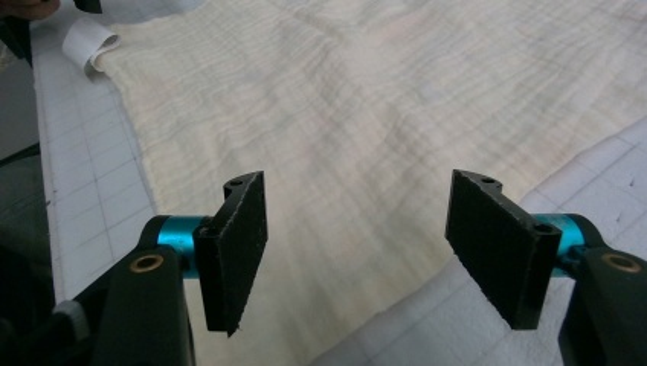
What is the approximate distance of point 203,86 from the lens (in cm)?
21.8

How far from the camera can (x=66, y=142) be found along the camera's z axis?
208 mm

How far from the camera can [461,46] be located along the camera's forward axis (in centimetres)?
19.8

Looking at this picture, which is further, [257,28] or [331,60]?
[257,28]

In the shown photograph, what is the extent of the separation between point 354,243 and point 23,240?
0.29 m

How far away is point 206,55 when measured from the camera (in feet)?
0.79

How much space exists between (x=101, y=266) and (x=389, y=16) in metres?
0.23

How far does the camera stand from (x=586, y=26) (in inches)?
7.48

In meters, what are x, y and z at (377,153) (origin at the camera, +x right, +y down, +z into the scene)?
(0.026, -0.014, 0.161)

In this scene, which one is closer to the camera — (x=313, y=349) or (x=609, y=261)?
(x=609, y=261)

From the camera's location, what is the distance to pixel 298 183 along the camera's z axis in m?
0.16

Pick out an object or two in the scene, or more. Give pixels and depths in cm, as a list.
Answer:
- cloth (382, 92): 18.5 cm

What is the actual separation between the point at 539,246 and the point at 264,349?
9.5cm

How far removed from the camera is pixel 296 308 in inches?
4.88

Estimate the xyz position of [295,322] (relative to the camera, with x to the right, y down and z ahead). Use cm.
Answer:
(-1.0, 5.1, 12.1)

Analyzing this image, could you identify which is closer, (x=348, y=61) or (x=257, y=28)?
(x=348, y=61)

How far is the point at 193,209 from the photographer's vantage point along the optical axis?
160 mm

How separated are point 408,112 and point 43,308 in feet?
0.95
